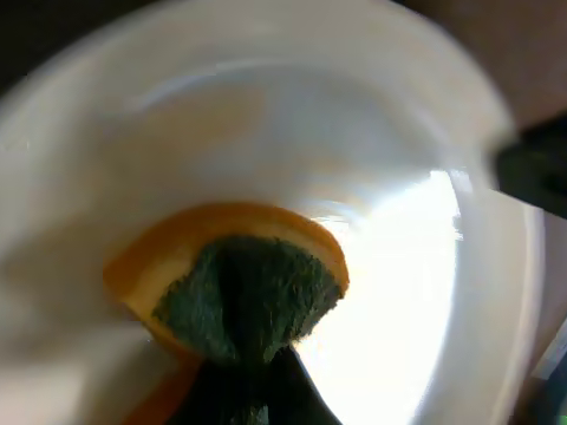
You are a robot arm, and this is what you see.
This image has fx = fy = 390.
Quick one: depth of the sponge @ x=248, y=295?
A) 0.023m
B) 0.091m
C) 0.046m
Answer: B
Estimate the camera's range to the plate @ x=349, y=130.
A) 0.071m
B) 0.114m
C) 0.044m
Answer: B
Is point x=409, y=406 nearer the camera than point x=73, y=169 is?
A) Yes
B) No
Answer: B
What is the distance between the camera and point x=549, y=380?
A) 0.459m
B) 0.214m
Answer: B
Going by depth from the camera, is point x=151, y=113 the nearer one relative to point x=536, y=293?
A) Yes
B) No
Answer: A
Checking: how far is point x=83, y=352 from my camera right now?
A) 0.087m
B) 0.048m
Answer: A
